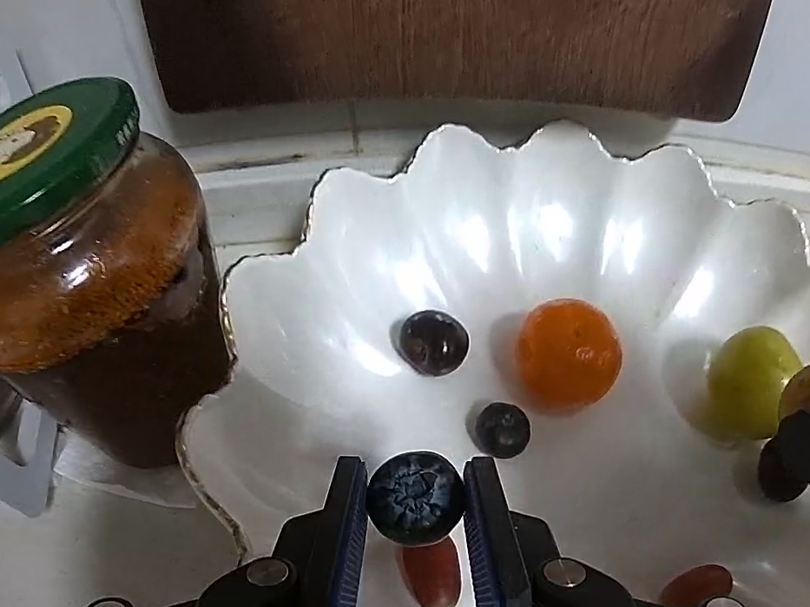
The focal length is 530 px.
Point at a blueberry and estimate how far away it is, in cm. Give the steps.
Location: (418, 489)
Opposite edges: (414, 451), (414, 545)
Span in pixels = 545 − 451 = 94 px
Physical span ≈ 2.2 cm
Distance = focal length × physical span ÷ span in pixels = 530 × 2.2 ÷ 94 = 12.4 cm
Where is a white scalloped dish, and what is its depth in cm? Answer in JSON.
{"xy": [480, 234], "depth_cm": 25.2}
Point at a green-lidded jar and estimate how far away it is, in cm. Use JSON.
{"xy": [65, 222], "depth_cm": 12.0}
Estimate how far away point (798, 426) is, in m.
0.107
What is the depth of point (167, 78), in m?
0.195
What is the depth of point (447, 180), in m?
0.240
